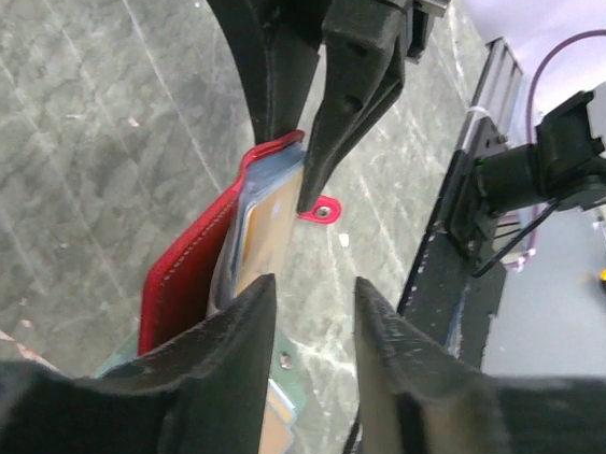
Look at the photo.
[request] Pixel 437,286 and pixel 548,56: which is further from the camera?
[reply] pixel 548,56
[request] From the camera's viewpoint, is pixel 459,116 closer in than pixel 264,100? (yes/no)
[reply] no
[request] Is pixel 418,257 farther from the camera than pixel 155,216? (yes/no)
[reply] yes
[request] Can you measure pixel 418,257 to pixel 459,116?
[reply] 199 mm
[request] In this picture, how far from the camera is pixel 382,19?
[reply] 134 mm
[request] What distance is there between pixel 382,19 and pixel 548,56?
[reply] 585 mm
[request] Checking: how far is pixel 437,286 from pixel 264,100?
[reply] 269 mm
